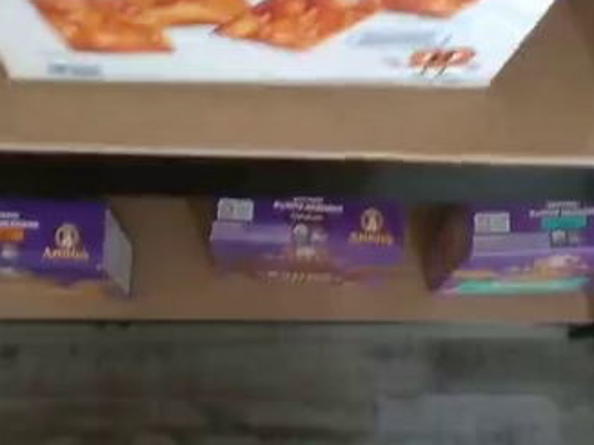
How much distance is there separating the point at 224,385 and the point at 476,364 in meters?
0.237

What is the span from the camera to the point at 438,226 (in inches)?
38.23

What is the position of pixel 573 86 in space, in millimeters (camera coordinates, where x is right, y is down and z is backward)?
(84, -41, -327)

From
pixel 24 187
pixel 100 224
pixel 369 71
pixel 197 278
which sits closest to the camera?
pixel 369 71

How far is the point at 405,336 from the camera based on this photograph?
3.403ft

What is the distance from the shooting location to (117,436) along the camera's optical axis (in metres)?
1.017

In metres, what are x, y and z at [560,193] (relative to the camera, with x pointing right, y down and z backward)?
(0.088, -0.010, -0.362)

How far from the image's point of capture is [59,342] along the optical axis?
1.028 meters

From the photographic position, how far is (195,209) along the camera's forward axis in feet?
3.220

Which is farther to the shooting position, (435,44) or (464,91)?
(464,91)

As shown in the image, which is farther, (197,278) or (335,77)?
(197,278)

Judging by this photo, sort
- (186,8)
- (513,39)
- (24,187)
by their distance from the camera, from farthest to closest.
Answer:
(24,187) > (513,39) > (186,8)

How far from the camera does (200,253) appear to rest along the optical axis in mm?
975

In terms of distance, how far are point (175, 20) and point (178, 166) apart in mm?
79

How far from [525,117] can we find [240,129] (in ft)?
0.281

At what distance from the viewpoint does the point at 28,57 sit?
0.984 ft

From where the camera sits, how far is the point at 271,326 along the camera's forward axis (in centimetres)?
103.5

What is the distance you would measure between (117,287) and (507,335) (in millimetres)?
381

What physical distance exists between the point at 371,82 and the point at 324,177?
43 mm

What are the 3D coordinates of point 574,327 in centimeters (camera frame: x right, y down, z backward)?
(26.5, 10.0, -104.3)

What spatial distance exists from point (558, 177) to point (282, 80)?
0.309 feet

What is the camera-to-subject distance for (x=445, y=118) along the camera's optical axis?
1.064 ft

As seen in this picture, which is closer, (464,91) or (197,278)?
(464,91)
